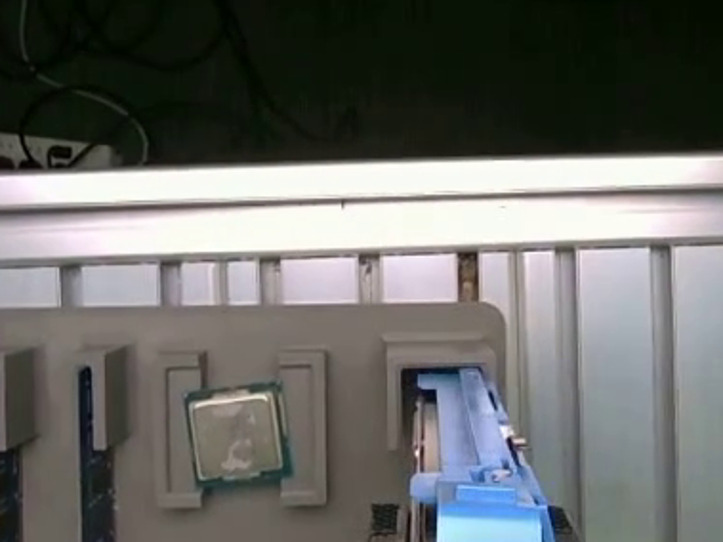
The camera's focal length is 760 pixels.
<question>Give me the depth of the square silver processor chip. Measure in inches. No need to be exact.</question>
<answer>11</answer>
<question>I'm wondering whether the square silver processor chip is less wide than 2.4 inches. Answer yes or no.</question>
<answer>yes</answer>
